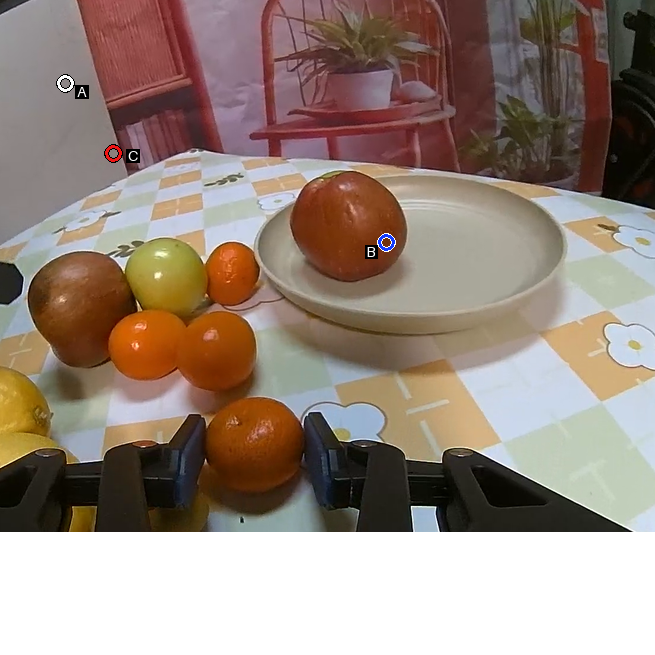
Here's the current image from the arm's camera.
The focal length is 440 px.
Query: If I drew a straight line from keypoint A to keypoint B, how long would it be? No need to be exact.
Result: 1167mm
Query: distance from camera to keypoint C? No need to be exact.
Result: 1111mm
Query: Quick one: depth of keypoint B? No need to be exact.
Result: 240mm
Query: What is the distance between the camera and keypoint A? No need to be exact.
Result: 994mm
